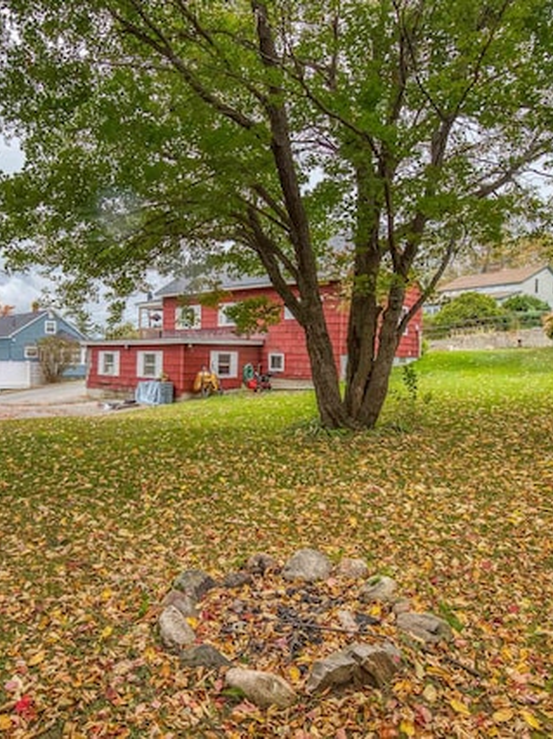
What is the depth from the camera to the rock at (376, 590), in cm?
355.3
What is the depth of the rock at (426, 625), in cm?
314.5
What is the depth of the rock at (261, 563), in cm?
400.8
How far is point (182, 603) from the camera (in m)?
3.499
